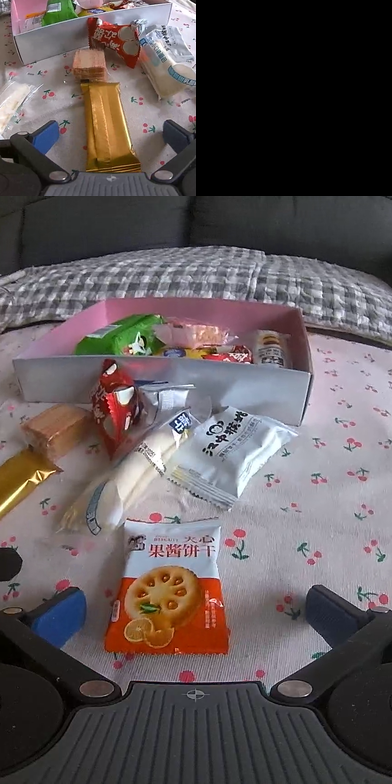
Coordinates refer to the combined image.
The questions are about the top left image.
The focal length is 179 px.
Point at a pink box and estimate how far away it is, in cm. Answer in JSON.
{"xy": [60, 42], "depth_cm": 21.8}
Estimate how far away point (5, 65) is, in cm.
21.6
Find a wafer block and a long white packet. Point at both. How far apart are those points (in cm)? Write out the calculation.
Wafer block: at (89, 64), depth ≈ 18.5 cm
Long white packet: at (167, 67), depth ≈ 18.0 cm
Difference across the image ≈ 8.1 cm
Depth difference = 18.5 - 18.0 = 0.5 cm
Distance = sqrt(difference across the image^2 + depth difference^2) = sqrt(8.1^2 + 0.5^2) = 8.1 cm
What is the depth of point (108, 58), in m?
0.225
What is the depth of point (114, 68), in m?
0.211
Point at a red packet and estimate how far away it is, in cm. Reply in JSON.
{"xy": [114, 41], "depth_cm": 20.4}
